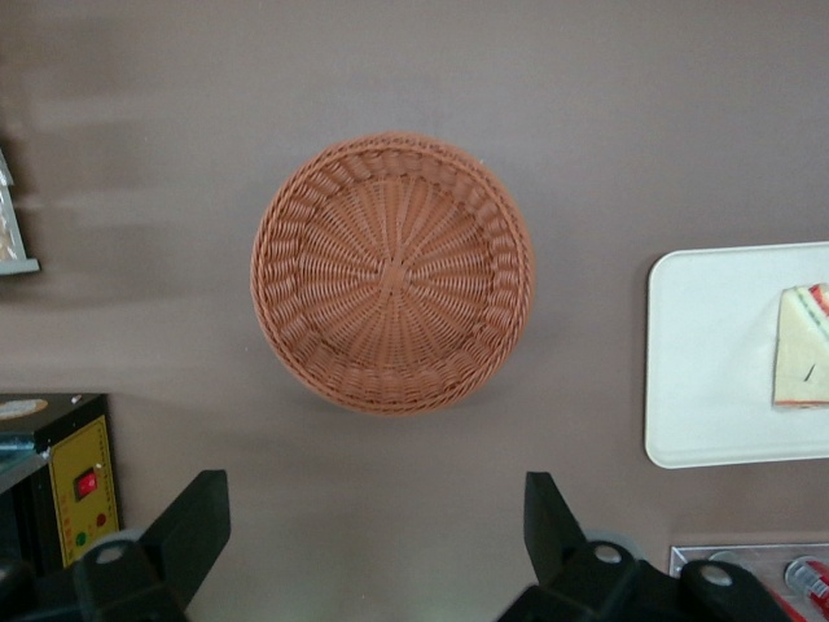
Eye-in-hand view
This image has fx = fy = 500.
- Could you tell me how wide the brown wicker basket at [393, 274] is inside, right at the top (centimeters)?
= 27.4
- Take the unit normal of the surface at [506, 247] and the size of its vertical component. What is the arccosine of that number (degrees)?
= 61
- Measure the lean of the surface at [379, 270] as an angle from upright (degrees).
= 88
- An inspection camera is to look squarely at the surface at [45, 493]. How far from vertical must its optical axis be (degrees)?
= 84
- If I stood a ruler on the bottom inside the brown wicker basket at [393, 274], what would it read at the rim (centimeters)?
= 4.7
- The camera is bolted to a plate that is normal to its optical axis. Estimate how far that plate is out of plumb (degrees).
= 80
